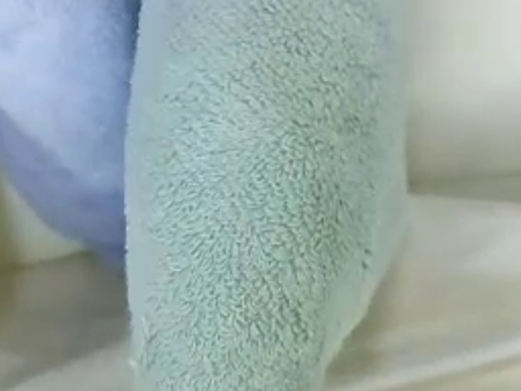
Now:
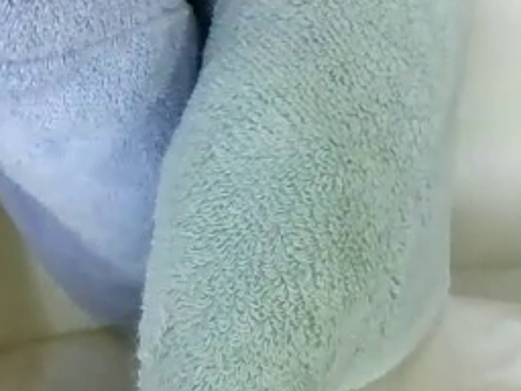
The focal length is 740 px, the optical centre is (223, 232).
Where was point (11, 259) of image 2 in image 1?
out of view
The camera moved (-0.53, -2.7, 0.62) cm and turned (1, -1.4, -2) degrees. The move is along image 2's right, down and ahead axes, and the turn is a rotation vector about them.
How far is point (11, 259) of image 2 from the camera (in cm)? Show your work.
Same point in image 1: out of view, so can't triangulate
Estimated depth ~ 29.2 cm
